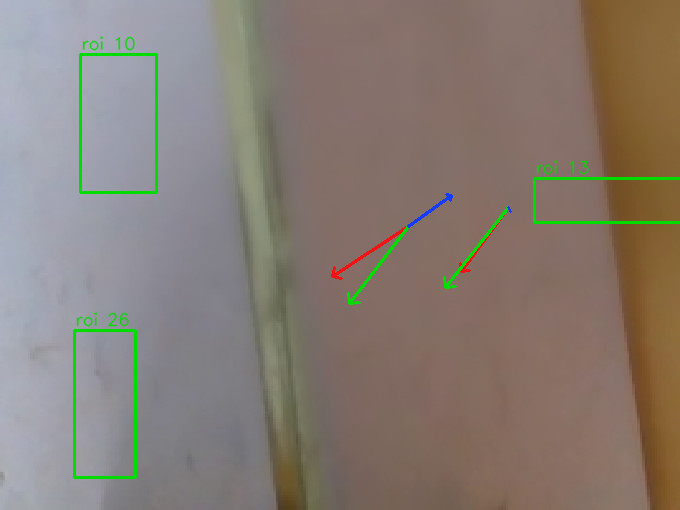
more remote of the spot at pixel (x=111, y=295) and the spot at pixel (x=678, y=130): The spot at pixel (x=678, y=130).
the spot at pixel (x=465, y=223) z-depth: 9.4 cm.
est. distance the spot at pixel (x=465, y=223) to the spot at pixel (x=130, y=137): 3.3 cm.
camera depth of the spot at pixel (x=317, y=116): 7.6 cm.
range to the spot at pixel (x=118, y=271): 8.7 cm.
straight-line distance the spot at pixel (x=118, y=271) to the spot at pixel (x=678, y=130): 8.2 cm.
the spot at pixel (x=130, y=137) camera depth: 8.5 cm.
